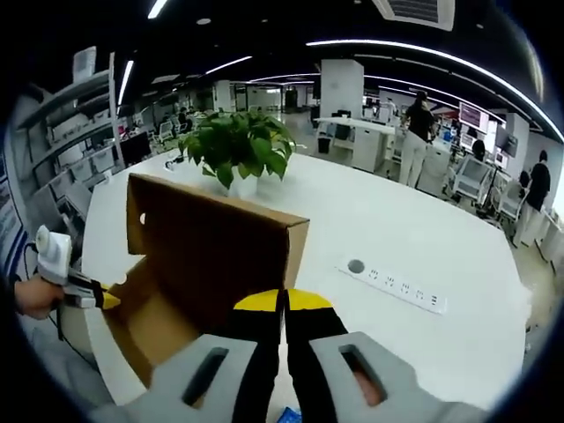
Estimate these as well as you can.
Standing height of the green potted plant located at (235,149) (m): 0.274
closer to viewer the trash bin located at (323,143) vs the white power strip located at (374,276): white power strip
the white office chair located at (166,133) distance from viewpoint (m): 4.285
